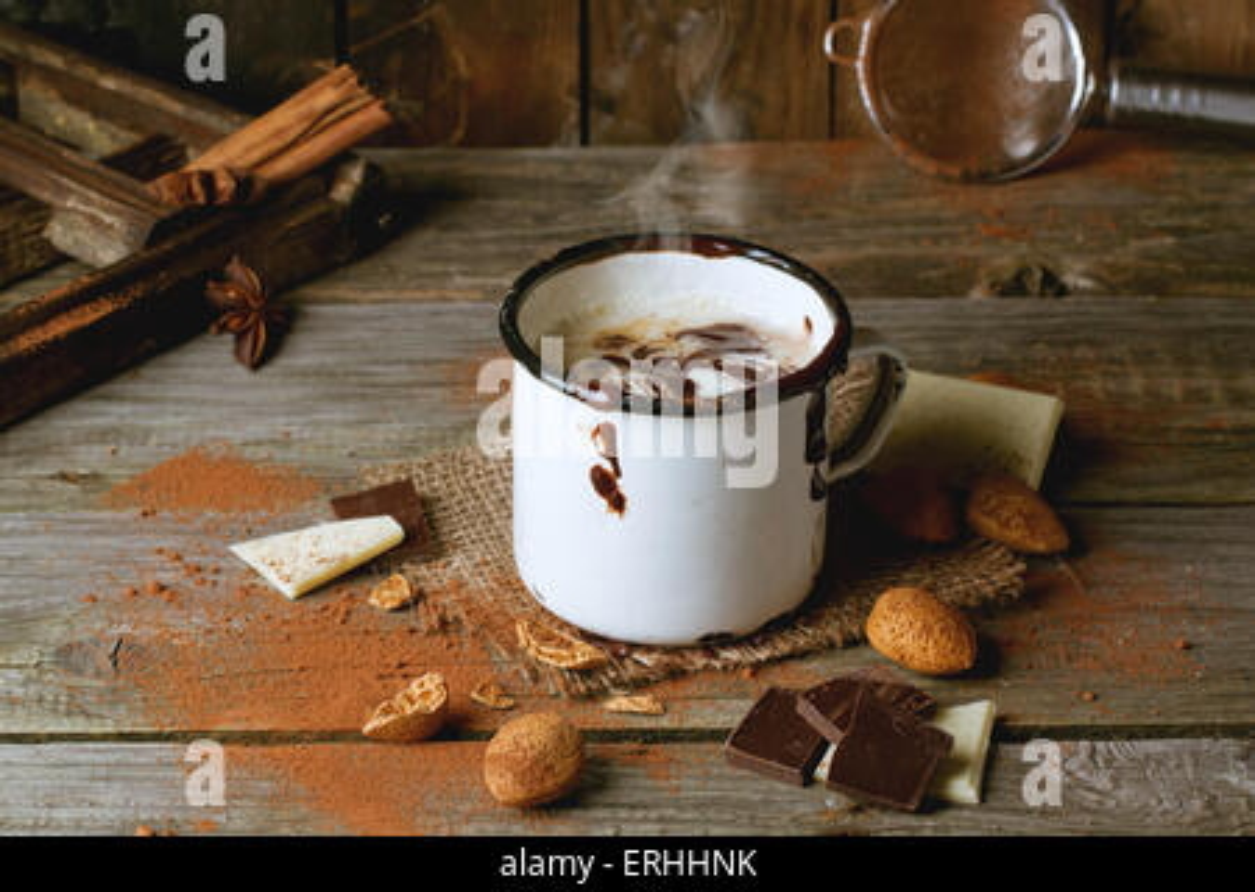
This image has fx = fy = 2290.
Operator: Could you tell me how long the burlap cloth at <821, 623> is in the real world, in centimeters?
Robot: 15.5cm
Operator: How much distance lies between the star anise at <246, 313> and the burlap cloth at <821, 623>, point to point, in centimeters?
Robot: 21.3cm
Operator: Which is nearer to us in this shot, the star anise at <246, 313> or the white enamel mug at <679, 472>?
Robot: the white enamel mug
